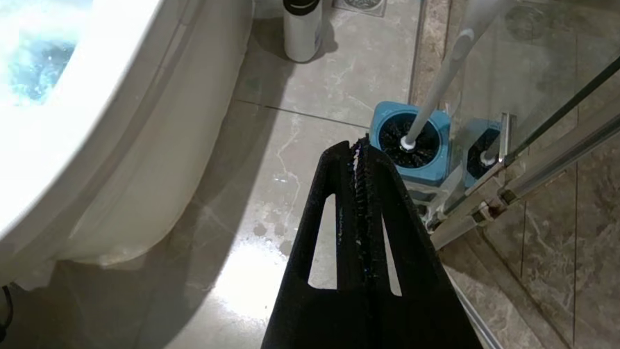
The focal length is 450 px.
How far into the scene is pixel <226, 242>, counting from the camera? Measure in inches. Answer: approximately 27.4 in
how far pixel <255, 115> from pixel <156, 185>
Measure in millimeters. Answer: approximately 240 mm
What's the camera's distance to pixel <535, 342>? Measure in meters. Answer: approximately 0.613 m
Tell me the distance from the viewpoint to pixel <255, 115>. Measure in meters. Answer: approximately 0.771 m
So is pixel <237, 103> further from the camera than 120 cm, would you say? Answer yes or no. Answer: no
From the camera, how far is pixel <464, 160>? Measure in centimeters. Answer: approximately 50.0 cm
